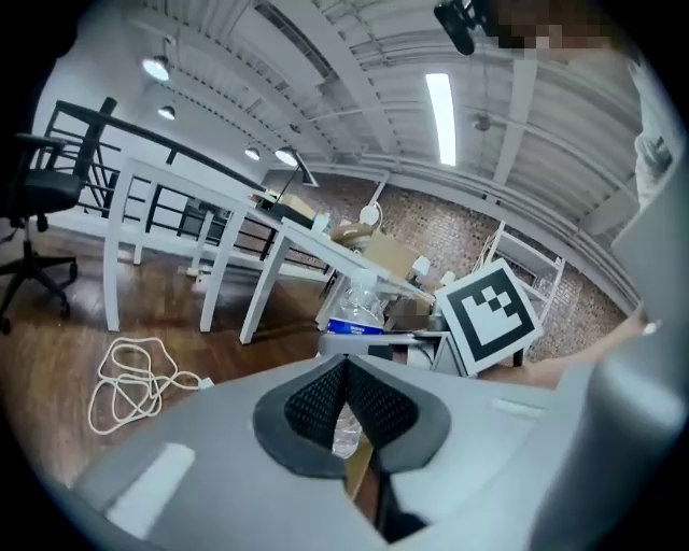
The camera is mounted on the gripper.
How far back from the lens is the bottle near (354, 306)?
0.19 meters
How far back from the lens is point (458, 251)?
2.21 meters
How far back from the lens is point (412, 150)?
2.41 meters
